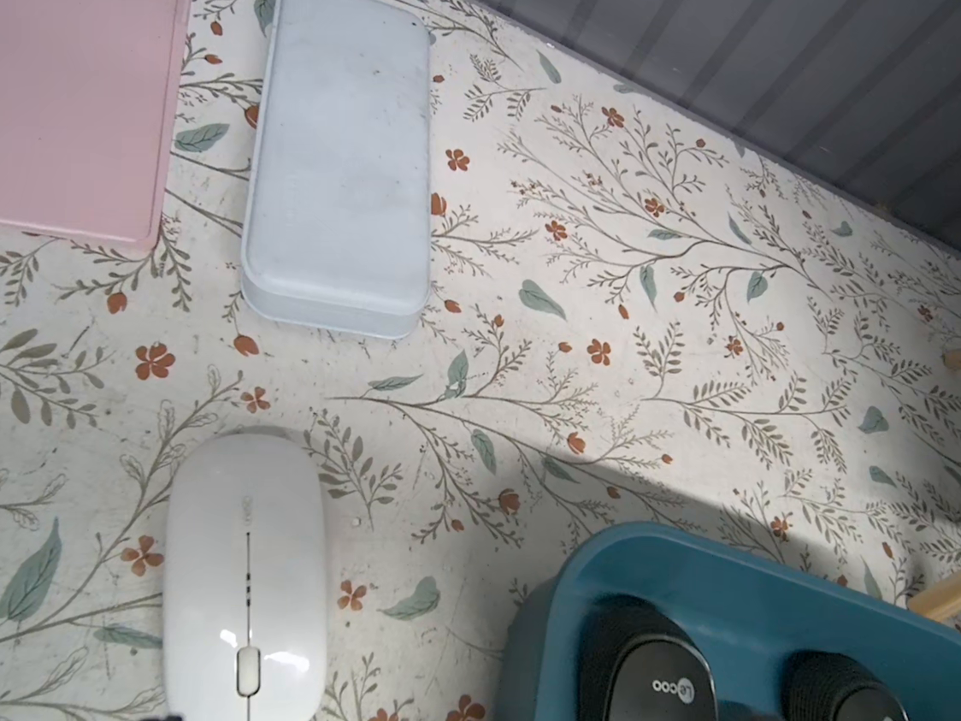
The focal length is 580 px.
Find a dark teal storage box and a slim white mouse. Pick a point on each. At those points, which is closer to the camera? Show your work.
Dark teal storage box: pixel (754, 610), depth ~ 27.3 cm
Slim white mouse: pixel (247, 588), depth ~ 20.5 cm
Depths: 20.5 < 27.3
Closer: slim white mouse
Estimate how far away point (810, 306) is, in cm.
42.4
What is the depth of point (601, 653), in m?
0.252
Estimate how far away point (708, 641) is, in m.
0.292
